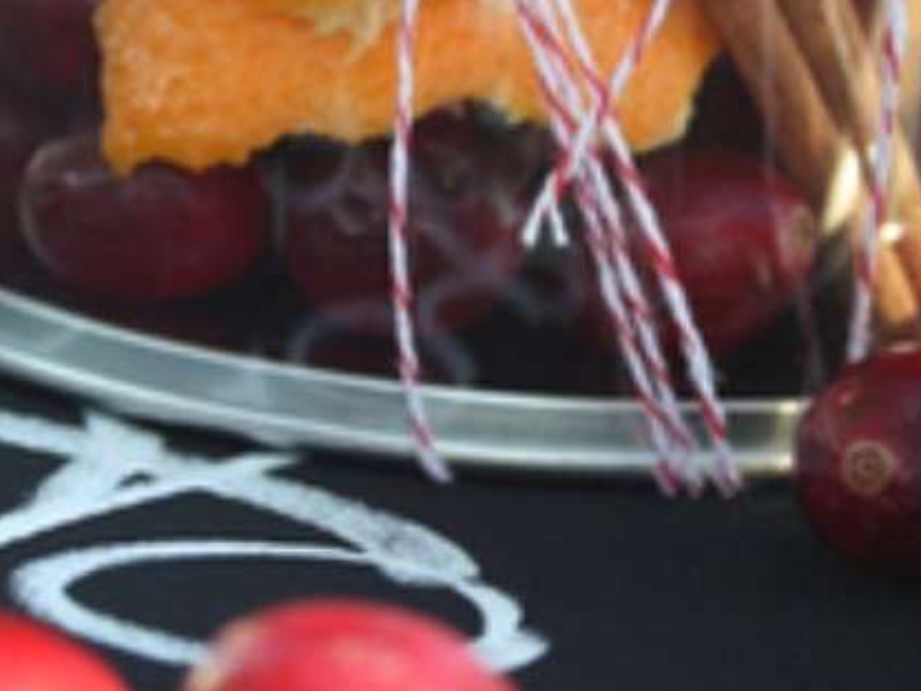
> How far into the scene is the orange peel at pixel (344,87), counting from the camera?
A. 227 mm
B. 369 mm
B
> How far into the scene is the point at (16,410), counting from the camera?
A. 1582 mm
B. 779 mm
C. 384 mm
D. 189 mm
C
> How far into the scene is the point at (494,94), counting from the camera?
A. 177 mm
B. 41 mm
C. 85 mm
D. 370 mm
D
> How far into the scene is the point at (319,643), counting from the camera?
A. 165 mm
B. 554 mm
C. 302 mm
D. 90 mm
C
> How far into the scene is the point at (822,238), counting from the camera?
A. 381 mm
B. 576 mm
A
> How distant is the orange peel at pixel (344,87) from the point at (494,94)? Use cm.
1.1 cm.
